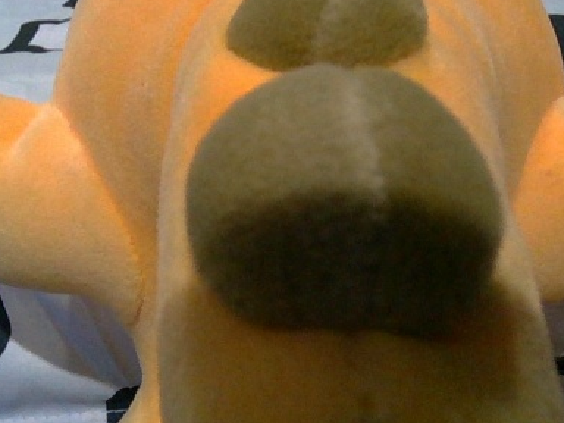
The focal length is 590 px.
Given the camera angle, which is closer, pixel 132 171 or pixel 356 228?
pixel 356 228

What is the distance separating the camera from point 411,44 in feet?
0.213

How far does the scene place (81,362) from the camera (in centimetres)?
17.8

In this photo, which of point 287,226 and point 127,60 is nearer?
point 287,226

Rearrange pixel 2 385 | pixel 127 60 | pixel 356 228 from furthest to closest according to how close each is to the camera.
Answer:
pixel 2 385, pixel 127 60, pixel 356 228

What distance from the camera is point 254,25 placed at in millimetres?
64

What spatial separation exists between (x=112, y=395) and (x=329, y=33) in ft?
0.502

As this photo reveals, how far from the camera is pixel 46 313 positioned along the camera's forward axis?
0.180 metres

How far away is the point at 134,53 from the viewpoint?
100 millimetres

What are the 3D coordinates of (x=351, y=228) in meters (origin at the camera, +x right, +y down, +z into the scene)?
(0.006, 0.001, 0.050)

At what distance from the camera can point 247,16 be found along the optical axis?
2.59 inches

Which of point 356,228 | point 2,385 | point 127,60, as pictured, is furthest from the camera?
point 2,385

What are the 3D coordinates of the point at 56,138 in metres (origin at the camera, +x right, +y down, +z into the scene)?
(-0.044, -0.014, 0.111)

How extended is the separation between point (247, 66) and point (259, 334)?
0.029m

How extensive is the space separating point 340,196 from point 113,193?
0.222ft

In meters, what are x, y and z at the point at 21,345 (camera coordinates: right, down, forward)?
(-0.079, 0.041, 0.176)

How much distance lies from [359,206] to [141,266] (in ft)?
0.223

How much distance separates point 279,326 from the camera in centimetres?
5.5

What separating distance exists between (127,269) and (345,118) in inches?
2.72

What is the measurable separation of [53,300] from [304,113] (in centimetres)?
15.0

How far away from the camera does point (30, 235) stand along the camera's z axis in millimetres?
110

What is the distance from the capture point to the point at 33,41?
36.5 centimetres

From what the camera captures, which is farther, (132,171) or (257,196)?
(132,171)
